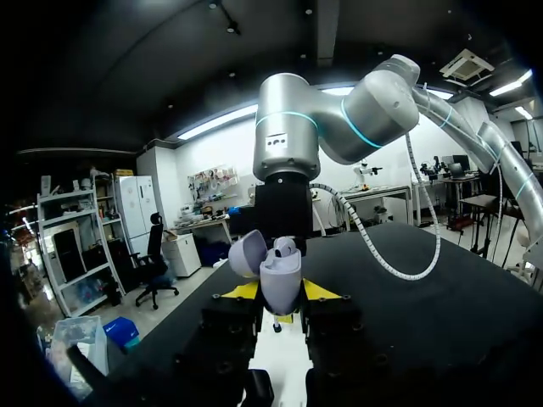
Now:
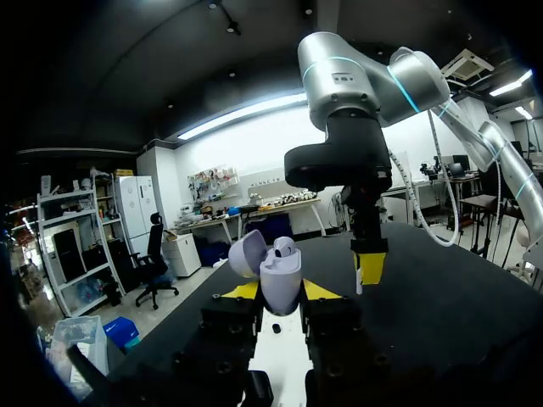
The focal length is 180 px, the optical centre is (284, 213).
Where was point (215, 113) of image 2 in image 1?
[216, 113]
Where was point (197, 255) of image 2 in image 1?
[197, 255]
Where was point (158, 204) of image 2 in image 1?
[158, 204]
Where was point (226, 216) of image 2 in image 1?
[226, 216]
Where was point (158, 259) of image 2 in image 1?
[158, 259]
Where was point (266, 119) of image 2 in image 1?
hidden
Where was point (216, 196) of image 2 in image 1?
[216, 196]
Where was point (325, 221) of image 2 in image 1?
[325, 221]
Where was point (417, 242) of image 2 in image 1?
[417, 242]
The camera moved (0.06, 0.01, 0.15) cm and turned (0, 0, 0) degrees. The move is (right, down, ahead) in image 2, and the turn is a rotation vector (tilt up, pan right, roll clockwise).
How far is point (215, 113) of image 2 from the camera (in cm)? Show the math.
Match in image 1: (216, 113)
Lens distortion: too large to triangulate
Estimated depth ≈ 264.6 cm
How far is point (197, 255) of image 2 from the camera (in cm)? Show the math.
Match in image 1: (197, 255)
Lens distortion: too large to triangulate
Estimated depth ≈ 265.6 cm
